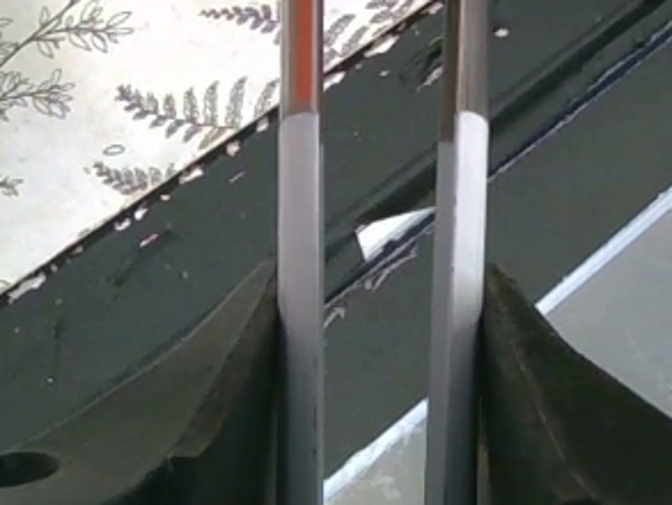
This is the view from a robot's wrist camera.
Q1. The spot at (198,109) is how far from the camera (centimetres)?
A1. 25.7 cm

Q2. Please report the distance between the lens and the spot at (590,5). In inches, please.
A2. 12.3 in

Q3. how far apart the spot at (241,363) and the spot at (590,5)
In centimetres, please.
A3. 24.6 cm

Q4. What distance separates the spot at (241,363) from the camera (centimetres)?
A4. 10.3 cm

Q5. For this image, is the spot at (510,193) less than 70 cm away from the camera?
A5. Yes

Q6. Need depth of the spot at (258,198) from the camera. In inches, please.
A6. 10.9 in

